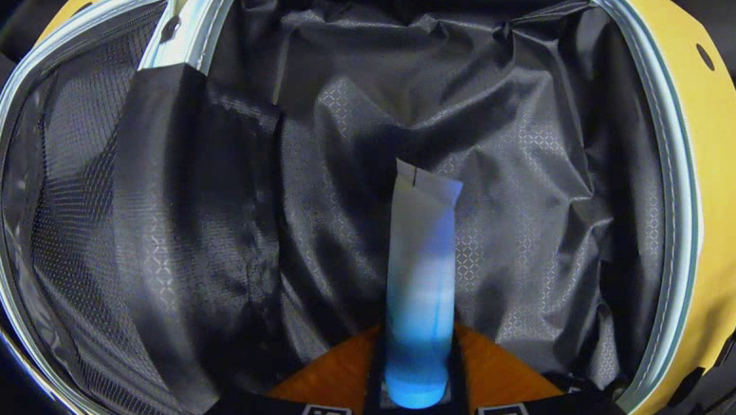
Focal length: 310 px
Q1. Depth to the surface at (309, 340), please.
Options: 0.129 m | 0.222 m
A1. 0.129 m

Q2. What is the depth value of the surface at (327, 265)?
Options: 0.080 m | 0.134 m
A2. 0.134 m

Q3. What is the distance between the camera and the surface at (555, 148)?
Options: 0.437 m | 0.138 m | 0.245 m | 0.780 m
A3. 0.138 m

Q4. What depth would a depth sensor at the camera report for the surface at (354, 406)?
Options: 0.104 m | 0.073 m | 0.036 m | 0.052 m
A4. 0.073 m

